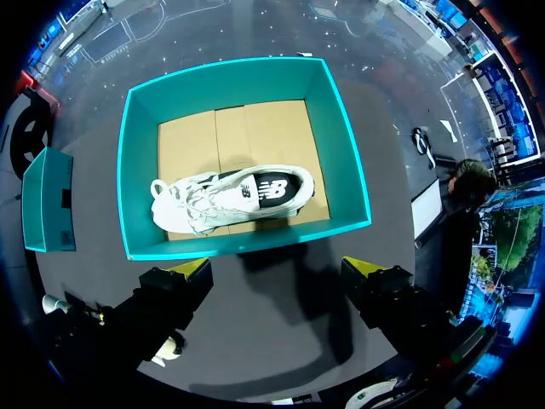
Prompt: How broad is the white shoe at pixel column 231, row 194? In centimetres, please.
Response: It measures about 7.7 cm.

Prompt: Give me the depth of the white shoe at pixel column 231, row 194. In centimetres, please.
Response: Maybe 26.2 cm.

